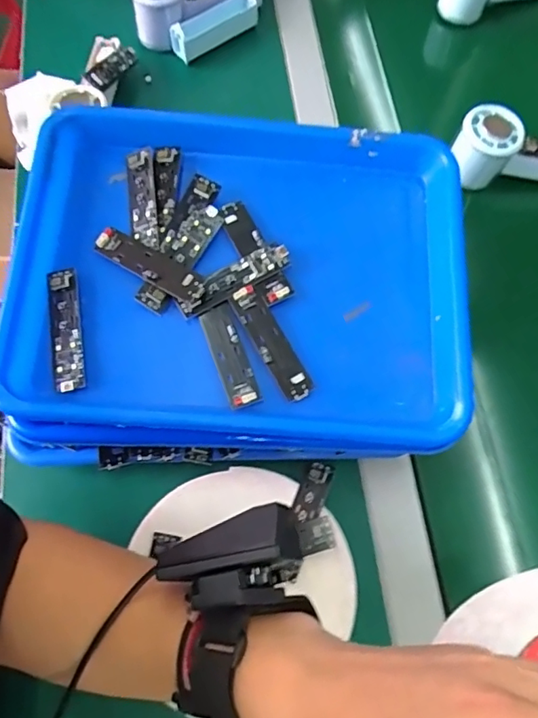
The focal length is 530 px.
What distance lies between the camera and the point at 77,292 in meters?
0.386

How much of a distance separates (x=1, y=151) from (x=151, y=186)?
2.766 feet

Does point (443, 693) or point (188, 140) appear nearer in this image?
point (443, 693)

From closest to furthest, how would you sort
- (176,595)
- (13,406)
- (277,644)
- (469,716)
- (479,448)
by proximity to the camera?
(469,716), (277,644), (176,595), (13,406), (479,448)

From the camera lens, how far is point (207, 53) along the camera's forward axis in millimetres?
588

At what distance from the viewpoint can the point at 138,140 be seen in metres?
0.418

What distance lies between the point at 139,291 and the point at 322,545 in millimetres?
232

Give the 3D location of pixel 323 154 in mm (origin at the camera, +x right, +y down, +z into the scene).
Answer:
(45, -168, 434)

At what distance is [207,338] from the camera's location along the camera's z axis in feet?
1.286

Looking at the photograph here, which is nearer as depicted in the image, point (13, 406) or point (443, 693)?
point (443, 693)

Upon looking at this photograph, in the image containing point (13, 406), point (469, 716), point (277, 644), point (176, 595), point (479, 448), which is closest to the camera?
point (469, 716)

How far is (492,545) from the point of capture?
430 mm

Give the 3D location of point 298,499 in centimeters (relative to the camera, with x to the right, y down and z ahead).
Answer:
(2.3, 11.1, 42.3)

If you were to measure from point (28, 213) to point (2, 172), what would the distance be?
0.869 meters

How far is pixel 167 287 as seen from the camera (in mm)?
389

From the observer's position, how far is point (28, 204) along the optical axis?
0.388 metres

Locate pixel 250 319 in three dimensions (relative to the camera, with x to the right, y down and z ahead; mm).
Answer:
(-14, -29, 395)

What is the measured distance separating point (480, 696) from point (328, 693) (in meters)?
0.061

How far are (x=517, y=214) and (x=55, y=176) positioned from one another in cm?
49.7

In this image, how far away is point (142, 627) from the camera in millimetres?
287

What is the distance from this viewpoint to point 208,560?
0.264m

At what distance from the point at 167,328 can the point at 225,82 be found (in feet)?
1.263

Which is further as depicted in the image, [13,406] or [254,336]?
[254,336]
